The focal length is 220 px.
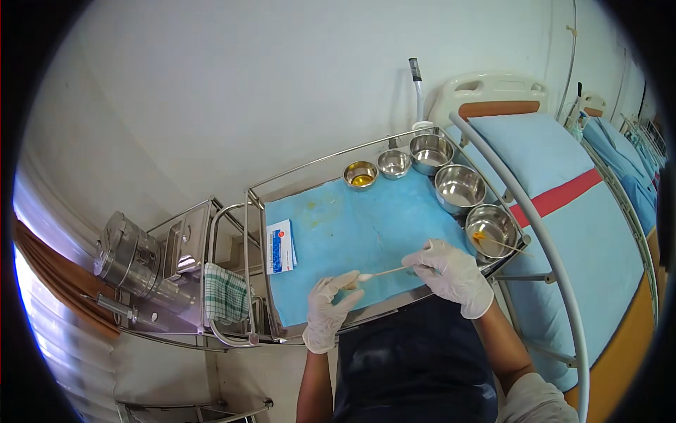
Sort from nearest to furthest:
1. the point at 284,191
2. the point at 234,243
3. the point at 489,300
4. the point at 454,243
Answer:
the point at 489,300
the point at 454,243
the point at 284,191
the point at 234,243

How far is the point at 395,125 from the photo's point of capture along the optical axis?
0.934 meters

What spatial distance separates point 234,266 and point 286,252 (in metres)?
1.214

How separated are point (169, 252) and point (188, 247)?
0.180 m

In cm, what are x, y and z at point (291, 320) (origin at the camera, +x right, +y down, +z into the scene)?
(-10.7, 21.3, 38.9)

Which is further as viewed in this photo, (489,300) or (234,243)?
(234,243)

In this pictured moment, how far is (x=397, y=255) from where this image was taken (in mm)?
420

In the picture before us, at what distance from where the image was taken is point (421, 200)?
0.477m

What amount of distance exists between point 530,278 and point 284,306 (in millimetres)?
645

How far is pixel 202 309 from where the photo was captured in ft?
1.303

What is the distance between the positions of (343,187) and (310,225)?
12.9cm

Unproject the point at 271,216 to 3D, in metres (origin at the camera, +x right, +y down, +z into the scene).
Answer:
(-0.194, 0.004, 0.545)

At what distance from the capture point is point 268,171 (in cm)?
111.3

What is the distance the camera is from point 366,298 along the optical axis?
15.36 inches

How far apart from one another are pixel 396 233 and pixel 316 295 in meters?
0.214

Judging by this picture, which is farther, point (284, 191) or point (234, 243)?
point (234, 243)

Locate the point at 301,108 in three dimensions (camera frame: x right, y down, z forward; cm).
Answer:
(-21.9, -53.4, 97.9)

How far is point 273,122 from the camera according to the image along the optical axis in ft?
3.365

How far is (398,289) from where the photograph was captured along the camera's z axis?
0.382 metres

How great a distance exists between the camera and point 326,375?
1.095ft

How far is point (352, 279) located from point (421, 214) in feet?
0.707

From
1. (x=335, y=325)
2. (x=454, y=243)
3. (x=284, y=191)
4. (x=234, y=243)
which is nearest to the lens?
(x=335, y=325)

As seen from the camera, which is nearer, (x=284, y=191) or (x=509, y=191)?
(x=509, y=191)
